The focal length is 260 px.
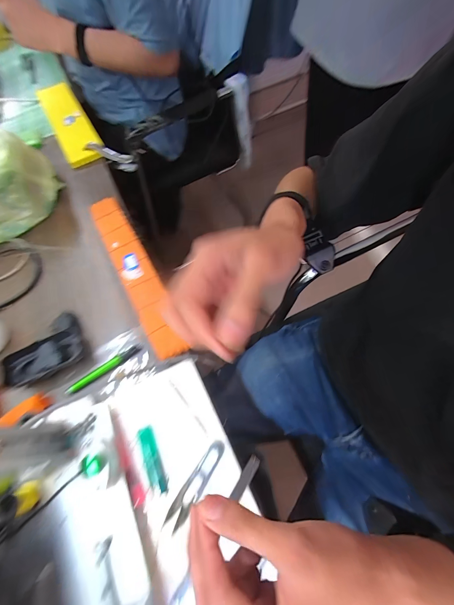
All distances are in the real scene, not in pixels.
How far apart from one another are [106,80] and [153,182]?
0.258m

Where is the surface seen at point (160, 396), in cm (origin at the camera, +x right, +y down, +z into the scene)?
(-9.1, 13.0, 35.4)

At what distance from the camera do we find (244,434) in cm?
47.3

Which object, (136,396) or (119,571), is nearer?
(119,571)

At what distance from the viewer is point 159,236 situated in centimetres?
142.5

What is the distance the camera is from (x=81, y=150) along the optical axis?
564 mm

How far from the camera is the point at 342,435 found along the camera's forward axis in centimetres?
39.1

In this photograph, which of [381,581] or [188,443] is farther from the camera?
[188,443]

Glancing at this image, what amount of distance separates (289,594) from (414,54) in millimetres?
900

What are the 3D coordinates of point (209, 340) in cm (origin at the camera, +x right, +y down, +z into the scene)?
(-1.1, 2.5, 16.8)

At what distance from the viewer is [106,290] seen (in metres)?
0.428

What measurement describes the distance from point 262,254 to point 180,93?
77.9cm

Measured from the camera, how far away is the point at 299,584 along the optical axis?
14.1cm

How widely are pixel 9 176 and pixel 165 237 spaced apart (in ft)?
3.359

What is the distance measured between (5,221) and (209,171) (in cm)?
60.8

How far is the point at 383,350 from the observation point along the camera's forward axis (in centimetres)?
36.7

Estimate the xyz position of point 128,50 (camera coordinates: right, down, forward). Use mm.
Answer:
(-225, -573, 586)

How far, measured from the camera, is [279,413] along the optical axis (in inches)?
17.43

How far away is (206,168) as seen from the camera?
33.52 inches

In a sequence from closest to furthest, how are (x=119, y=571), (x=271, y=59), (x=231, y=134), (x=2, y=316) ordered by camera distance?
(x=119, y=571) → (x=2, y=316) → (x=231, y=134) → (x=271, y=59)

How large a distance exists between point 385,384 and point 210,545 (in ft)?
1.008

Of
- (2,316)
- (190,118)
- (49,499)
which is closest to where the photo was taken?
(49,499)
